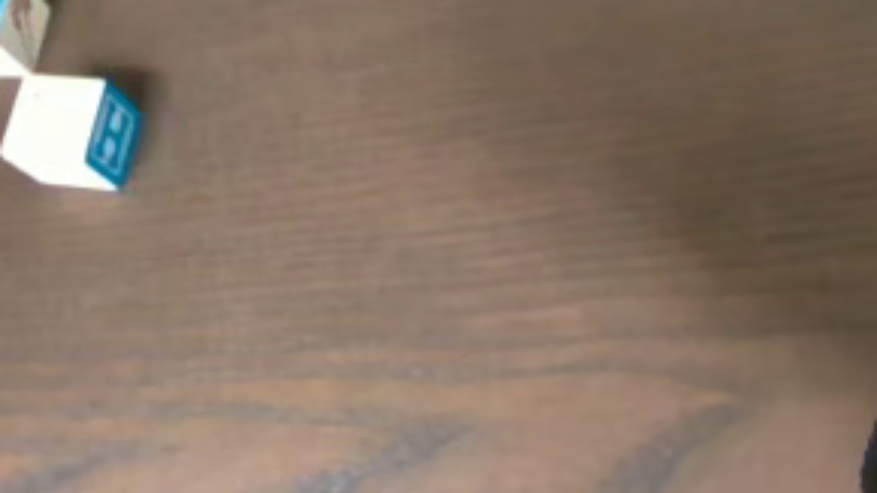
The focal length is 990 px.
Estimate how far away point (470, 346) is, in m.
0.30
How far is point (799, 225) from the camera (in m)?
0.29
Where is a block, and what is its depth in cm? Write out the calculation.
Pixel: (74, 125)
Endpoints: (10, 123), (136, 139)
Size in the image = √((136 − 10)² + (139 − 123)²) = 127 px
True size ≈ 4.1 cm
Depth = focal length × true size / size in the image = 990 × 4.1 / 127 = 32.0 cm
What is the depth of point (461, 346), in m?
0.30
